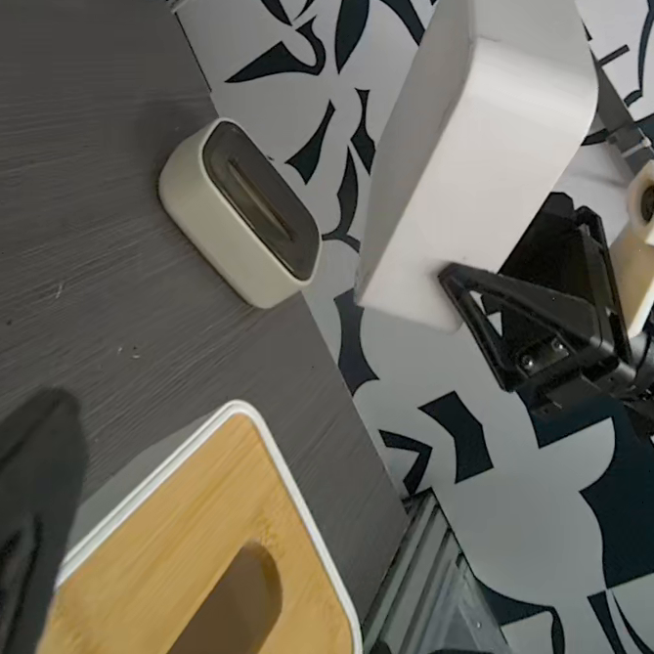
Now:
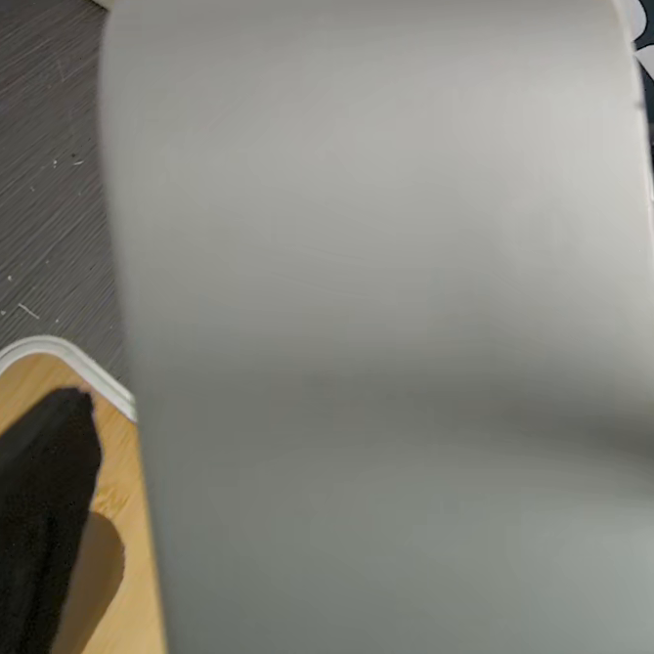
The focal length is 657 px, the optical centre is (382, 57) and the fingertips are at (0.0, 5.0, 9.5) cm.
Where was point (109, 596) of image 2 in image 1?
[268, 630]
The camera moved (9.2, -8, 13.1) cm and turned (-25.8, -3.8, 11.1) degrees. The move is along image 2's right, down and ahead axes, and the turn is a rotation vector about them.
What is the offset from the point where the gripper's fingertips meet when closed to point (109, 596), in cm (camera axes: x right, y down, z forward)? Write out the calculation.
Same point in image 1: (268, 630)
Lens distortion: small
With the camera's turn undone = (268, 630) rotated by (25.8, 3.8, -11.1) degrees = (395, 241)
Shift in y = 241 − 596 = -355 px
Pixels from centre = 241 − 57 = 184 px
Depth = (focal length × move down − pixels from centre × move ahead) / shift = (657 × (-8) − 184 × 13.1) / (-355) = (-5256 − 2410.4) / (-355) = -7666.4 / (-355) = 21.6 cm
Right of the camera ≈ -9.0 cm
Down from the camera ≈ 16.6 cm
Offset = (right, down, depth) − fingertips = (-9.0, 16.6, 21.6) − (0.0, 5.0, 9.5) = (-9.0, 11.6, 12.1) cm
Would the fingertips close on that exact spot? no
